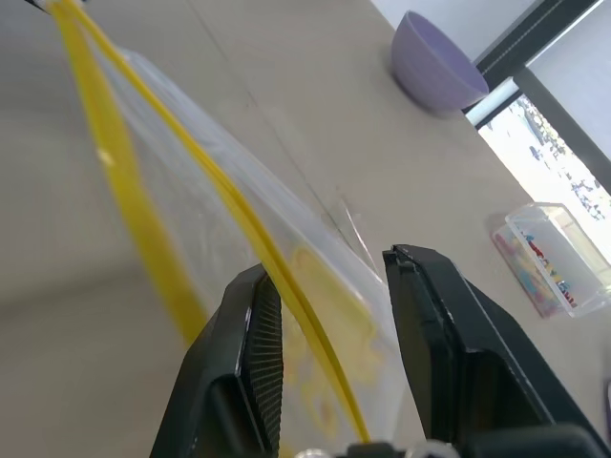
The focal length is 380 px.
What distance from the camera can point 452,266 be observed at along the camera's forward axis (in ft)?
0.244

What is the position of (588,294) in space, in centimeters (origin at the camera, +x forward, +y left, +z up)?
(34.7, -26.5, -6.1)

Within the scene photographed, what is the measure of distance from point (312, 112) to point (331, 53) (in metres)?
0.110

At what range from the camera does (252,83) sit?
254 mm

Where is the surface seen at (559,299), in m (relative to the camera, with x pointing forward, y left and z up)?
(0.309, -0.212, -0.058)

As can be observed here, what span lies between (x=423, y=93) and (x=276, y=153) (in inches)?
9.89

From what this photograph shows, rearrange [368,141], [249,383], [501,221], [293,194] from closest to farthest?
[249,383]
[293,194]
[368,141]
[501,221]

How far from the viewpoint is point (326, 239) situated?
0.211 m

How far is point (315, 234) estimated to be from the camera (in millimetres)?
207

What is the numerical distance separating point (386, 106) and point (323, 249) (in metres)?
0.215

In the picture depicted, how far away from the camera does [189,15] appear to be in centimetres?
25.4

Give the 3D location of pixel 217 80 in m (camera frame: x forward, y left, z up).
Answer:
(0.235, 0.054, 0.093)

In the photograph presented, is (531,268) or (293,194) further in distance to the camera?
(531,268)

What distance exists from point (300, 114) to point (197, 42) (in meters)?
0.082

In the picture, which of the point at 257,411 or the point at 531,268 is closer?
the point at 257,411

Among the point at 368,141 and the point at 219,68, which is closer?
the point at 219,68

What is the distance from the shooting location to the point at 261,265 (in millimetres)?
97

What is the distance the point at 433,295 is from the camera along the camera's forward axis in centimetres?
6.8

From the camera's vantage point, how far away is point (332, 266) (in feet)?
0.650

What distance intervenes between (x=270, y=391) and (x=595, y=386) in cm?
36.0

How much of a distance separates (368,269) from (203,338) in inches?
6.27

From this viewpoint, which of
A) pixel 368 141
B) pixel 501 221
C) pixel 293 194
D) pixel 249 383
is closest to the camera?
pixel 249 383

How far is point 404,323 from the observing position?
7.8 centimetres
